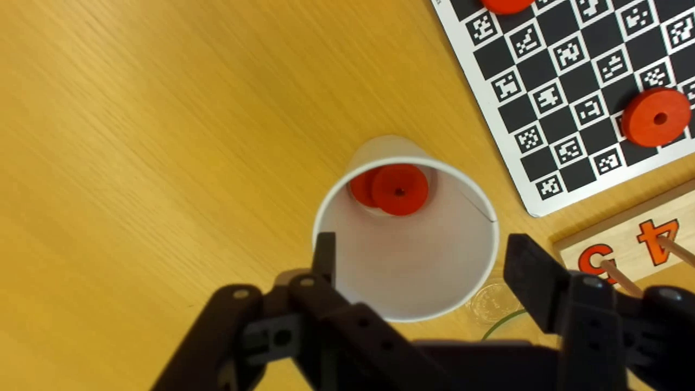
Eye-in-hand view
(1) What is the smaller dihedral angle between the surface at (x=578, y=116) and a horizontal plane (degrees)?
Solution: 3
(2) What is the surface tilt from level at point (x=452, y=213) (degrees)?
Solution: 83
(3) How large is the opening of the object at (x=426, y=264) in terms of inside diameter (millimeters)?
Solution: 80
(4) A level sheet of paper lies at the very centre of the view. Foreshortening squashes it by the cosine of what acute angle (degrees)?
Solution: 22
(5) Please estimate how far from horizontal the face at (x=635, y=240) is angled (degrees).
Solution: 0
